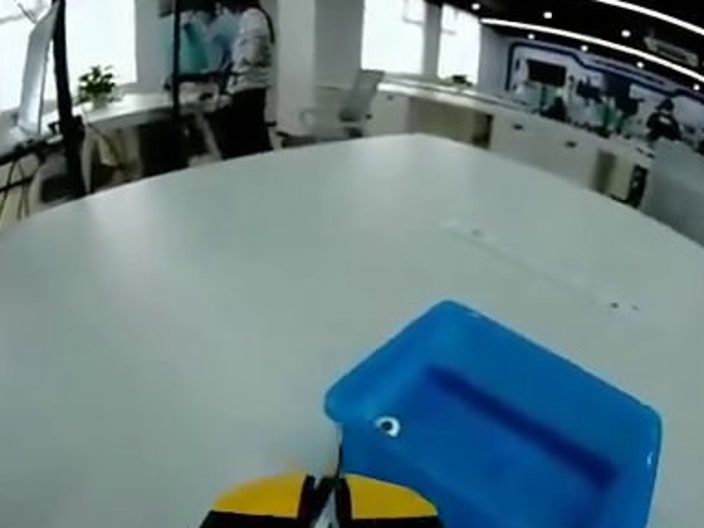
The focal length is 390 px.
proximity winner the point at (384,17) vs the point at (605,514) ... the point at (605,514)
shallower of the point at (492,349) and the point at (112,270) ... the point at (492,349)
the point at (585,87) depth ... 383.3cm
the point at (569,499) depth ... 16.6cm
